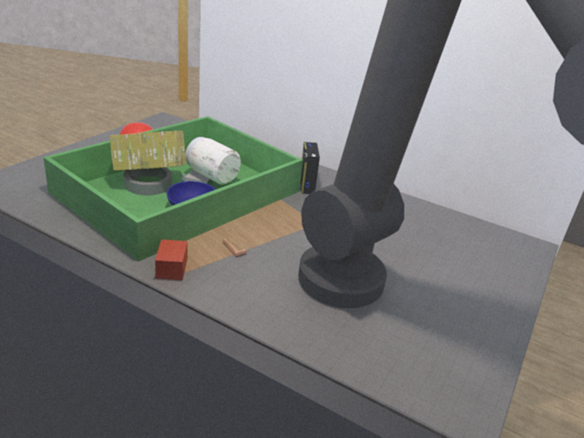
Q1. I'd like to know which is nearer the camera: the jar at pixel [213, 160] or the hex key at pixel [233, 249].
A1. the hex key

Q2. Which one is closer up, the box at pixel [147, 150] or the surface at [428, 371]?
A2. the surface at [428, 371]

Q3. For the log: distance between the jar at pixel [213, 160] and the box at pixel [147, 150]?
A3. 128 mm

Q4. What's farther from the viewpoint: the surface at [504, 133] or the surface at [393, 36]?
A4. the surface at [504, 133]

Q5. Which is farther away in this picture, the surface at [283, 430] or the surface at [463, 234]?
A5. the surface at [463, 234]

